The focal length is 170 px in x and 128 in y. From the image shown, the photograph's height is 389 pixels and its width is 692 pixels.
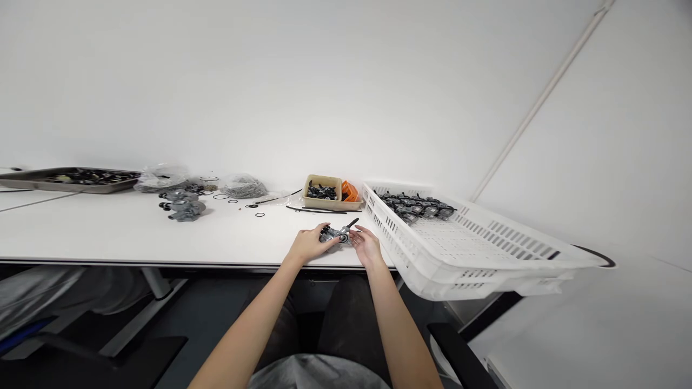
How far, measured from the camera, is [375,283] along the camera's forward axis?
36.2cm

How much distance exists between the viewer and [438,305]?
1098 mm

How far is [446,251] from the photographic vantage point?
0.517 metres

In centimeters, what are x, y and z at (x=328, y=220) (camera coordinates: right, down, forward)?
(-6.0, 13.0, 62.0)

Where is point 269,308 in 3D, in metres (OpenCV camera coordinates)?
(-0.127, 0.257, 0.283)

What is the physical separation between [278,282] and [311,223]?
28.8 cm

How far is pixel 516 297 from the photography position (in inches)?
21.94

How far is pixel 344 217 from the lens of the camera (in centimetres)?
65.5

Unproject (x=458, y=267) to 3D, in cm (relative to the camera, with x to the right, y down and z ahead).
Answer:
(20.2, 17.4, 29.8)

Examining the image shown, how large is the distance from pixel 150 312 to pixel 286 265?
1050mm

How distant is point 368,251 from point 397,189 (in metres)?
0.568

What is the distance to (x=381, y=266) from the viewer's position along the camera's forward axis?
0.377 meters

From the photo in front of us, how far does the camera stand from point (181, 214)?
0.485 m

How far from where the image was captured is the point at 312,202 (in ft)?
2.249

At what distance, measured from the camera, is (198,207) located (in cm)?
50.4

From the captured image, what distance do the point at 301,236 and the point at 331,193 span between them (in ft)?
1.122

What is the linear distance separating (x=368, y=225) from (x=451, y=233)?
1.099 feet

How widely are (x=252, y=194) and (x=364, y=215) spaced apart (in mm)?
481
